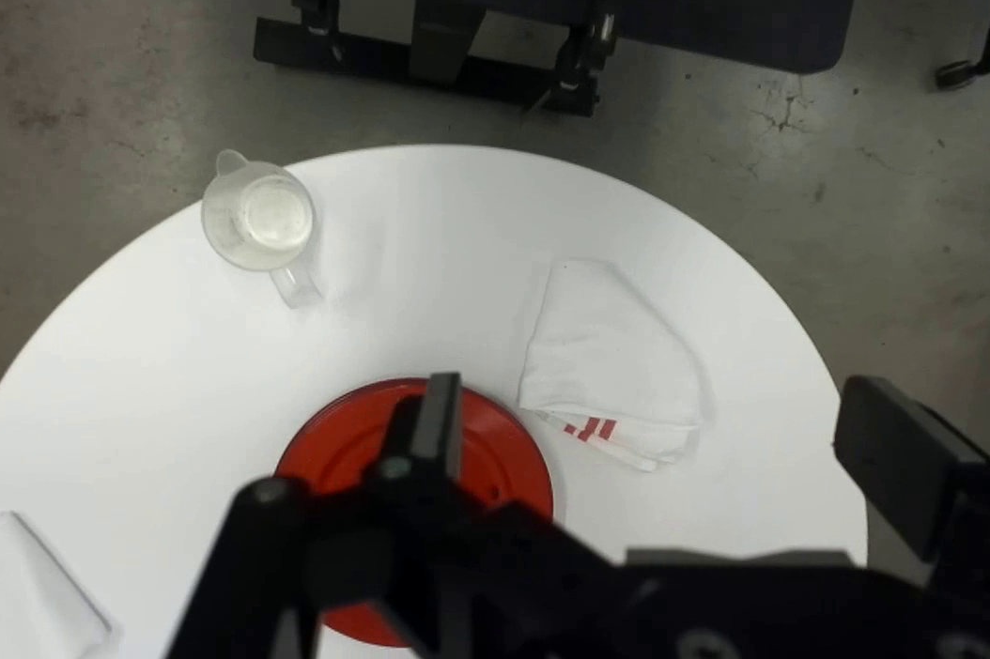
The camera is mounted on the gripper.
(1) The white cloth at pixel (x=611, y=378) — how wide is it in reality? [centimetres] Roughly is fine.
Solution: About 19 centimetres, judging by the image.
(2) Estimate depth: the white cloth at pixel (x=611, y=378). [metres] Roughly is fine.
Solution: Close to 0.68 metres.
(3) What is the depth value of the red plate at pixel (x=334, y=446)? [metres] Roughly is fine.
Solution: Depth: 0.61 metres.
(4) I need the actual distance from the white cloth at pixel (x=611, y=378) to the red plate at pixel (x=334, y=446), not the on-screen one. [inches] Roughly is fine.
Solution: The distance is about 11 inches.
